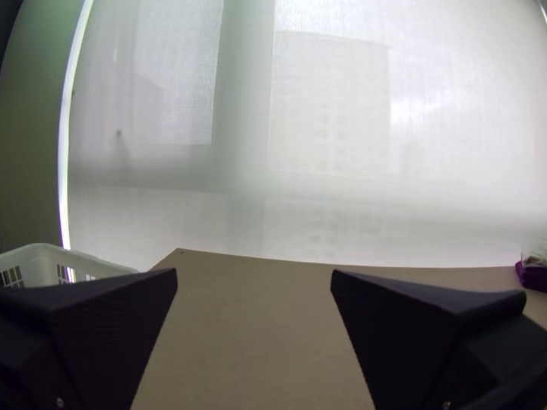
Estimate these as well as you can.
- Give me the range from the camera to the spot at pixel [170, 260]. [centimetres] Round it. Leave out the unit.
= 51
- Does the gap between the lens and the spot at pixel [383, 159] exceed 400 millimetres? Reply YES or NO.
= YES
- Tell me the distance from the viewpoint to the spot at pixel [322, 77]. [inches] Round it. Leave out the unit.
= 22
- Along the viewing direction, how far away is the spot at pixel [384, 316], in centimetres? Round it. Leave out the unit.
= 7
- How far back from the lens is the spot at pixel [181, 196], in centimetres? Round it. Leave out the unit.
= 61
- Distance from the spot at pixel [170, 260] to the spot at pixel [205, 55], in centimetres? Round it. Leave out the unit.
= 49
